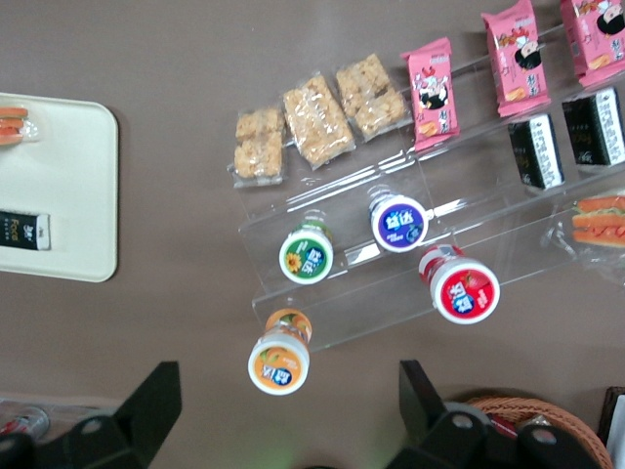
Query: Does the green gum fit in 1 inch of space side to side? Yes or no?
Result: No
Query: How far does the camera sit from the orange-lidded bottle? In inches, please. Digits only.
Result: 13.2
Query: Estimate the distance that separates the green gum located at (306, 254) and the cream tray located at (59, 176). In inches, please. Digits only.
Result: 16.8
Query: At what distance from the camera does the cream tray appear? In inches, please. Digits only.
Result: 21.9
Query: In this picture, how far from the camera is the green gum? In inches, please. Digits only.
Result: 15.1
